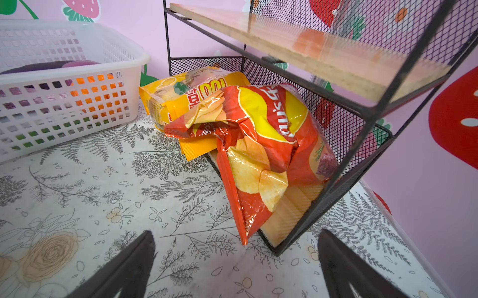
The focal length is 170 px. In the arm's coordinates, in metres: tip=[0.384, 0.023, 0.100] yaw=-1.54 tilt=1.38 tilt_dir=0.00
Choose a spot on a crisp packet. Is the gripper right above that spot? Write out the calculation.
Crisp packet: pixel (274, 151)
Going straight down, the gripper lands at: (221, 289)
Error right in the picture ≈ 0.032 m
Error up in the picture ≈ 0.060 m
Picture right, in the arm's axes = (cos(yaw), sin(yaw)) = (cos(-1.54), sin(-1.54)) = (0.031, -1.000)
Picture up, in the arm's axes = (-sin(yaw), cos(yaw)) = (1.000, 0.031)
Move = error right × picture right + error up × picture up = 0.032 × (0.031, -1.000) + 0.060 × (1.000, 0.031) = (0.061, -0.030) m
Target = tip + move = (0.384, 0.023) + (0.061, -0.030) = (0.445, -0.007) m
Length of the move = √(0.061² + (-0.030)²) = 0.068 m
Lined up (within 0.02 m)? 0.068 ≥ 0.02, so no
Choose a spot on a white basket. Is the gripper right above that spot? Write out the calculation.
White basket: pixel (58, 104)
Going straight down, the gripper lands at: (221, 289)
Error right in the picture ≈ -0.209 m
Error up in the picture ≈ 0.145 m
Picture right, in the arm's axes = (cos(yaw), sin(yaw)) = (cos(-1.54), sin(-1.54)) = (0.031, -1.000)
Picture up, in the arm's axes = (-sin(yaw), cos(yaw)) = (1.000, 0.031)
Move = error right × picture right + error up × picture up = -0.209 × (0.031, -1.000) + 0.145 × (1.000, 0.031) = (0.139, 0.213) m
Target = tip + move = (0.384, 0.023) + (0.139, 0.213) = (0.523, 0.236) m
Length of the move = √(0.139² + 0.213²) = 0.254 m
Lined up (within 0.02 m)? 0.254 ≥ 0.02, so no
